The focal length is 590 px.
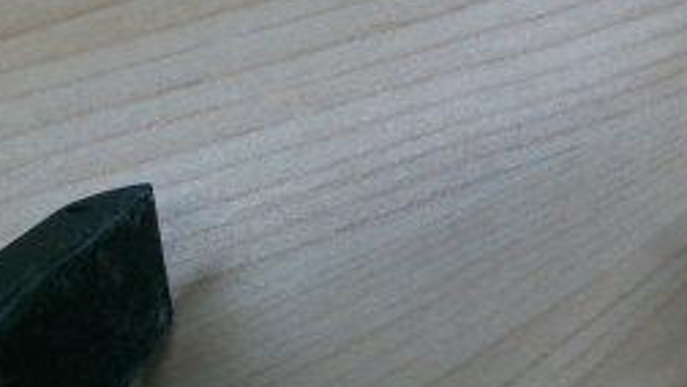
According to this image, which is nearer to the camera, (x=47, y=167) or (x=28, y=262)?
(x=28, y=262)

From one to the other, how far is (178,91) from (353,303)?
54 millimetres

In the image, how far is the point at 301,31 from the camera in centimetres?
12.1

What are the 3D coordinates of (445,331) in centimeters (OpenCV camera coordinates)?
(1.6, 2.2, 9.3)

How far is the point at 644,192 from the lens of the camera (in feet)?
0.327

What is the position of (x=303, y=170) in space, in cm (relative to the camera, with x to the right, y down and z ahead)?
(-0.7, -0.4, 10.8)

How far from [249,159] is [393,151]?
0.026 metres

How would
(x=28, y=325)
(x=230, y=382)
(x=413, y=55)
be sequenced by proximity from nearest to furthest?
(x=28, y=325) < (x=230, y=382) < (x=413, y=55)

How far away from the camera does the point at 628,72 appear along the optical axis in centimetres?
11.1

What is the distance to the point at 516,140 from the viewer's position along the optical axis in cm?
10.6

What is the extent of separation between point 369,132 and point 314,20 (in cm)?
2.9

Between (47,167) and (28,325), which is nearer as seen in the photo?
(28,325)

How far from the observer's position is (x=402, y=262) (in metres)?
0.099

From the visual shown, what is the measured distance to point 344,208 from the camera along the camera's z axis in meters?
0.104

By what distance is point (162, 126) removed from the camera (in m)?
0.115

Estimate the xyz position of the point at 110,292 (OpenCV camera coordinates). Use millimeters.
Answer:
(-27, 12, 73)

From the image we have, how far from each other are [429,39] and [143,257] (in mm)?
69

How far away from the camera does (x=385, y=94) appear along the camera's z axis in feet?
0.372

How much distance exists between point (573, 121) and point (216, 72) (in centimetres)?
6.9

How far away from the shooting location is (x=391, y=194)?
0.104 metres

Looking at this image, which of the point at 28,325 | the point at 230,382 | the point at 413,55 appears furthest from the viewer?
the point at 413,55

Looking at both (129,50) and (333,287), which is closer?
(333,287)

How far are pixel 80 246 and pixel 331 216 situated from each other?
4.4 cm
